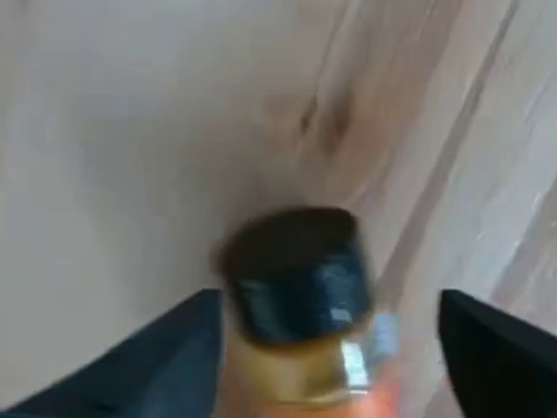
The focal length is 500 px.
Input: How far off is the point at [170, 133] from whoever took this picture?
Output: 6.2 in
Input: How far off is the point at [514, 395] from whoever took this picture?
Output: 3.0 in
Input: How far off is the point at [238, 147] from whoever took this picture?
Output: 6.3 in
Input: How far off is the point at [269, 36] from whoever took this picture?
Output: 6.0 in
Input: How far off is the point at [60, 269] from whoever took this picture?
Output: 6.7 in
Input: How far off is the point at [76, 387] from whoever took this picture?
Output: 2.5 in
